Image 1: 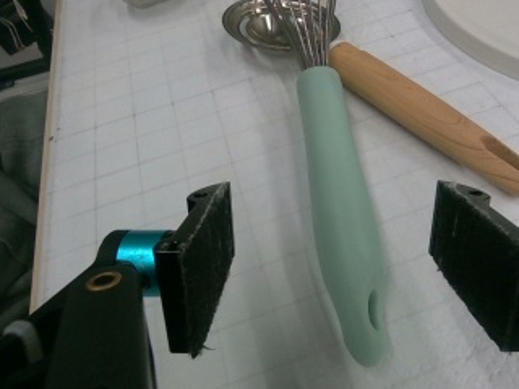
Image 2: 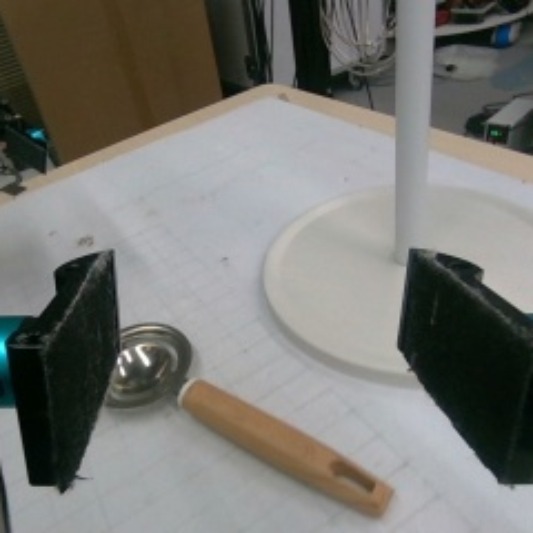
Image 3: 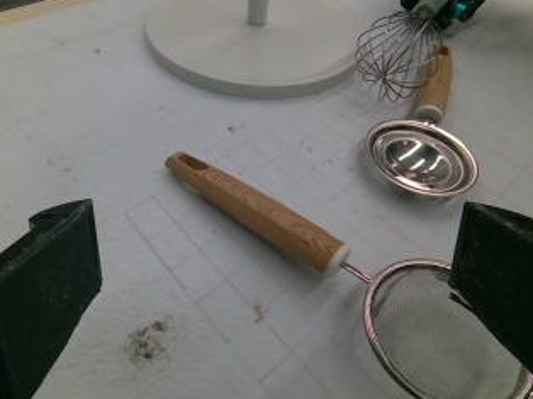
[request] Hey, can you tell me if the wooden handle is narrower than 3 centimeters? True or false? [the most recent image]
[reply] True.
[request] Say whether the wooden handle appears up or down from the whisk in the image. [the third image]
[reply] Down.
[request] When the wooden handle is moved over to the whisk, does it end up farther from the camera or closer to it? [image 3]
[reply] Farther.
